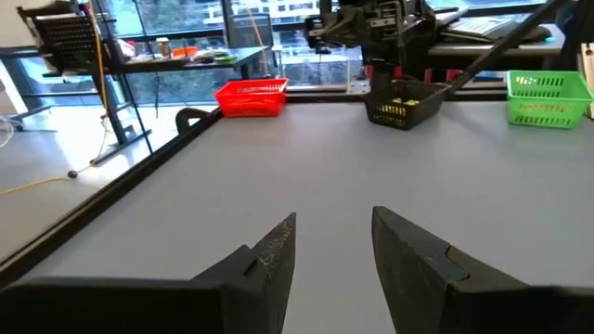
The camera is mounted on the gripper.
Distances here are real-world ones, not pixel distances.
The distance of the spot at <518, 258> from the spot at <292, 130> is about four hundred twenty millimetres.
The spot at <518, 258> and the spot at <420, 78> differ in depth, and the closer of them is the spot at <518, 258>.
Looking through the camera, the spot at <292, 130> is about five hundred ninety-nine millimetres away.
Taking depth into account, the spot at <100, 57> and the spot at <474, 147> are two thousand three hundred forty-one millimetres apart.
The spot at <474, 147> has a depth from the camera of four hundred seventy-seven millimetres.
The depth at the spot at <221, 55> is two thousand one hundred twenty-six millimetres.
